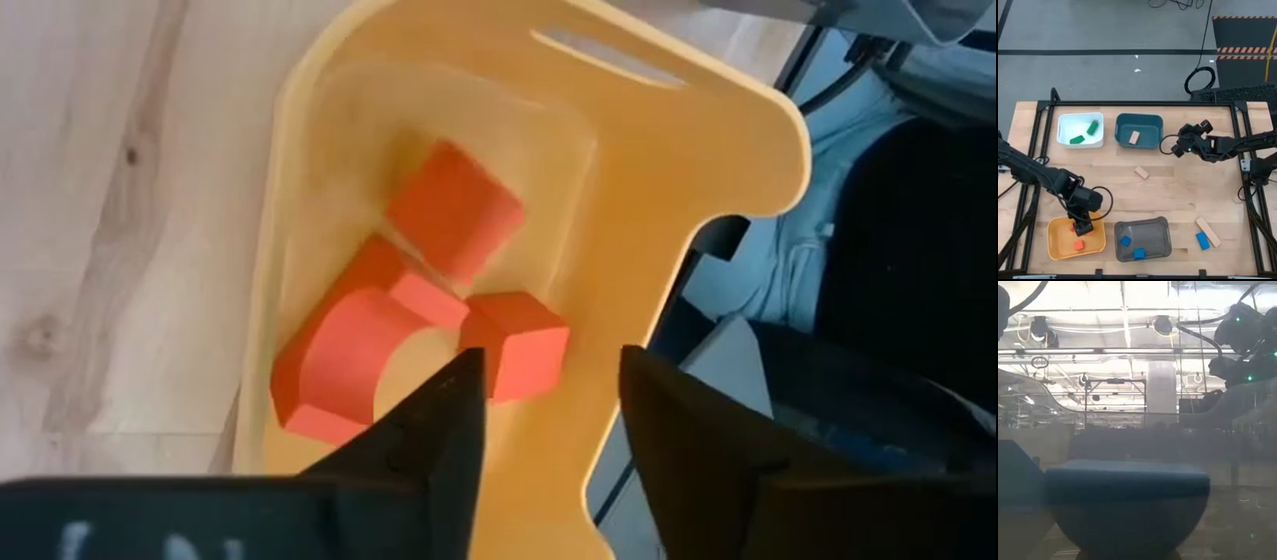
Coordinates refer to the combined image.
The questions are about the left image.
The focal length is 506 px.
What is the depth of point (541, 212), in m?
0.199
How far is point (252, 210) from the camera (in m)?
0.145
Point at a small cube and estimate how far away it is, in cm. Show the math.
Location: (517, 343)
Opposite edges: (515, 293), (515, 401)
Size in the image = 401 − 293 = 108 px
Real size ≈ 4.2 cm
Distance = focal length × real size ÷ size in the image = 506 × 4.2 ÷ 108 = 19.7 cm
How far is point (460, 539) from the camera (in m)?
0.077
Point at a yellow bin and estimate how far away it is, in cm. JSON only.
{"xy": [654, 203], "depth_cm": 18.5}
